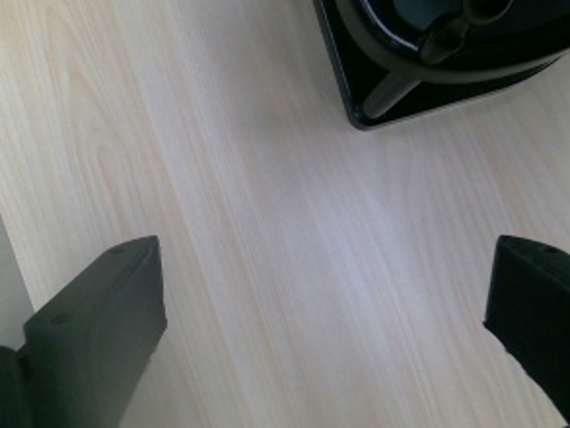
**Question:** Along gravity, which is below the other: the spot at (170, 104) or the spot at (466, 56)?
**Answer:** The spot at (170, 104)

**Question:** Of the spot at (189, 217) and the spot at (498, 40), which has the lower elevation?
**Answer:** The spot at (189, 217)

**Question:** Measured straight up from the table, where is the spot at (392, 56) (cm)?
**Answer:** 9.9cm

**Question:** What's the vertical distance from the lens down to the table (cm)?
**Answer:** 28.2cm

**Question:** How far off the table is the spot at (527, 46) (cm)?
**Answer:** 11.4cm

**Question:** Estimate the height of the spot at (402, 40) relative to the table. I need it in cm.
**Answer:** 10.5cm

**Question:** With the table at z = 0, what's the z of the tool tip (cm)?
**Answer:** 17.0cm

